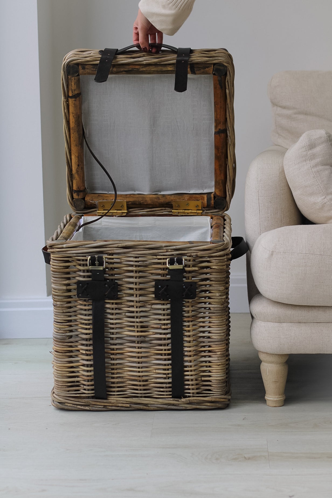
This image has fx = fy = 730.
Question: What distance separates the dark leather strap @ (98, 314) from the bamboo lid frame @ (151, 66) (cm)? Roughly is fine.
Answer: 69 cm

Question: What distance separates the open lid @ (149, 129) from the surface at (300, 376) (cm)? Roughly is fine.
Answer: 82 cm

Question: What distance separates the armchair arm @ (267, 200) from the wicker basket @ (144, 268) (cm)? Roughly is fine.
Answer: 39 cm

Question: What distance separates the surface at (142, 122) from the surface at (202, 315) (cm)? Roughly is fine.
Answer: 62 cm

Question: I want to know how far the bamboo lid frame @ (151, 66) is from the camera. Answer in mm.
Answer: 1990 mm

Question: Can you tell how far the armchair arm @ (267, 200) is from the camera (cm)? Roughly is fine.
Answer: 192 cm

